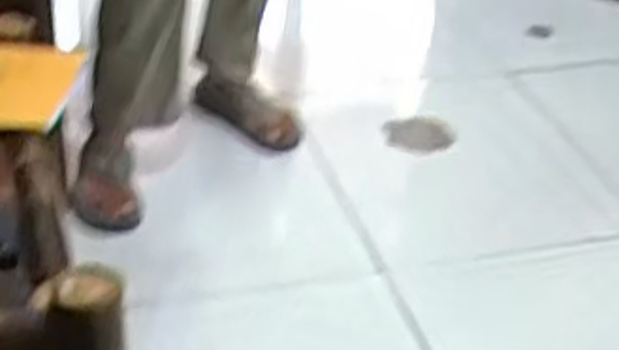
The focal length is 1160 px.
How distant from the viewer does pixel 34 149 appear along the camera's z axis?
1373 millimetres

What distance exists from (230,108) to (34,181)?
82.4 centimetres

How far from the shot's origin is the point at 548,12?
243.9 centimetres

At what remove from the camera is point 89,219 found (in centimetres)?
183.4

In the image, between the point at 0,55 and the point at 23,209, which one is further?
the point at 0,55

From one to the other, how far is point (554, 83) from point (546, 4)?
529 mm

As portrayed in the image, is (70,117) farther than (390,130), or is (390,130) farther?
(390,130)

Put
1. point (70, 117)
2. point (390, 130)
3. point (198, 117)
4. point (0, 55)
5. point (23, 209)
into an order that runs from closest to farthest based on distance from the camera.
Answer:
point (23, 209) < point (0, 55) < point (70, 117) < point (198, 117) < point (390, 130)

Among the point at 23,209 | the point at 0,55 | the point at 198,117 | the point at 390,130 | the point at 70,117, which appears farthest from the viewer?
the point at 390,130

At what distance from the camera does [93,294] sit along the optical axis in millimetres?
1061

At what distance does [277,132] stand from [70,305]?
1.095 meters

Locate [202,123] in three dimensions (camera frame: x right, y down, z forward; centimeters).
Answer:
(-17.8, -8.6, 192.2)

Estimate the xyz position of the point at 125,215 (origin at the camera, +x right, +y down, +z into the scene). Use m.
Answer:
(-0.300, 0.066, 1.882)

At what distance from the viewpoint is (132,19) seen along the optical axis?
1.740 meters

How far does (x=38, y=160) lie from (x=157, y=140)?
530mm

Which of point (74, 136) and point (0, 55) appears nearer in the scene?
point (0, 55)

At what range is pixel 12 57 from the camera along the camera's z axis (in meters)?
1.468

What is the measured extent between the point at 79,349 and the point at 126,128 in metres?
0.843

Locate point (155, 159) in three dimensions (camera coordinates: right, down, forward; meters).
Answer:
(-0.260, -0.027, 1.951)

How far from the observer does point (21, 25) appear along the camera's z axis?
1545mm

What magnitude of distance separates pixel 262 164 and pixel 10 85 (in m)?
0.628

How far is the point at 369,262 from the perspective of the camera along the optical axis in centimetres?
203.7

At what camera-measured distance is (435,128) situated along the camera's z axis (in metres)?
2.292
